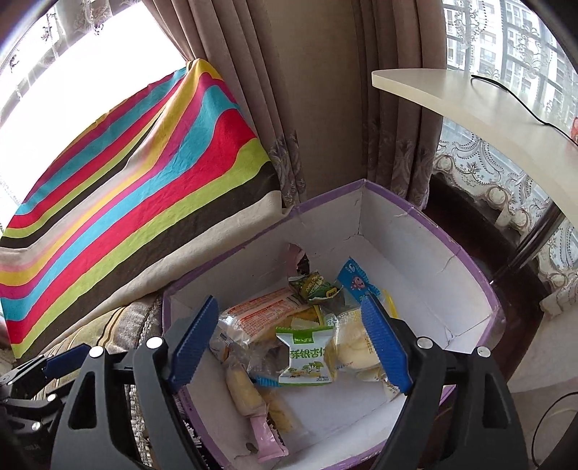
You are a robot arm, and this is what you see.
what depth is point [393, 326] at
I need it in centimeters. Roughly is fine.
About 8 centimeters from the camera.

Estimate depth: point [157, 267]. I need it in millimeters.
Close to 221 millimeters.

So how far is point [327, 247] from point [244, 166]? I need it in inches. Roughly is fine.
Roughly 7 inches in a straight line.

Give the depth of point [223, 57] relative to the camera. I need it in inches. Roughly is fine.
It's 14 inches away.

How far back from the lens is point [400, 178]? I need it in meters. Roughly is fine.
I'd say 0.67 meters.

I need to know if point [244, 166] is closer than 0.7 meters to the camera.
yes

